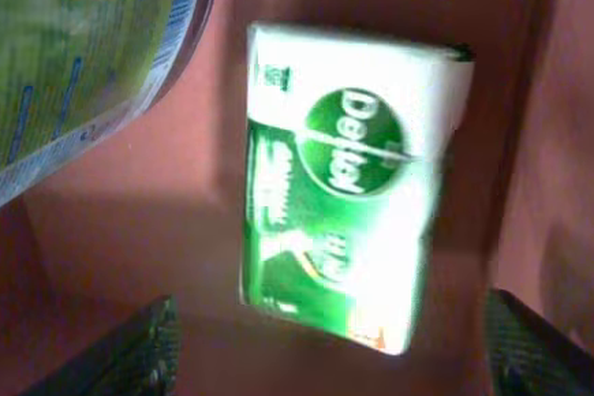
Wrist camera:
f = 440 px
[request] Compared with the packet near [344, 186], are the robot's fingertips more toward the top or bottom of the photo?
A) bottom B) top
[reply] A)
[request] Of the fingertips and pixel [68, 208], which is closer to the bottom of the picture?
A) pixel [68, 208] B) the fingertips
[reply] B)
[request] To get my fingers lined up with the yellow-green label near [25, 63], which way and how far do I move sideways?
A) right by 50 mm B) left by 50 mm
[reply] B)
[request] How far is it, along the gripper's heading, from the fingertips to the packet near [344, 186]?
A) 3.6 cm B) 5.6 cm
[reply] A)
